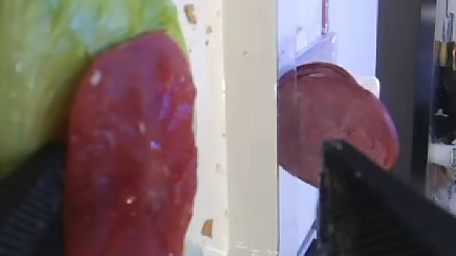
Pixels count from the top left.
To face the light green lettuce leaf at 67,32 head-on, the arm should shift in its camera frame up.
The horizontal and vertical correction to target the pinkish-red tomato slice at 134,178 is 1.5 cm to the left and 0.1 cm down.
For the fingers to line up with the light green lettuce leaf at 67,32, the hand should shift 2.8 cm to the left.
